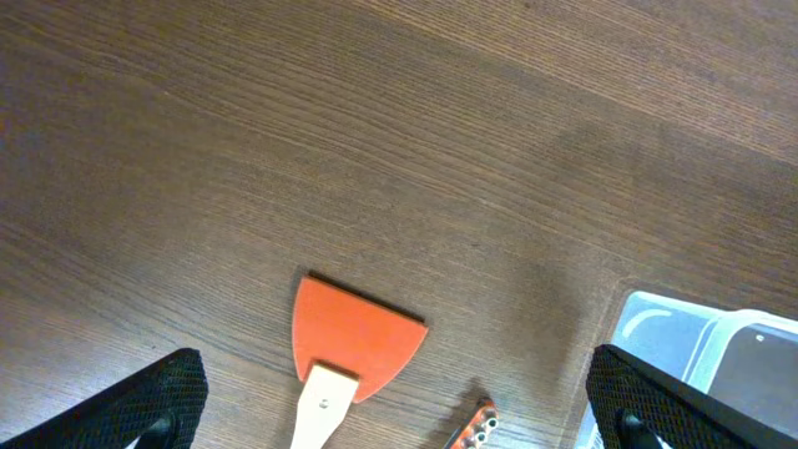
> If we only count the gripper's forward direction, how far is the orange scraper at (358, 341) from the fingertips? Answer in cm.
15 centimeters.
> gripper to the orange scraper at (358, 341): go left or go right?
Left.
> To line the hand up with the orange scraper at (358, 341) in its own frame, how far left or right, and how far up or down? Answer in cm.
Left: 3 centimeters, down: 13 centimeters.
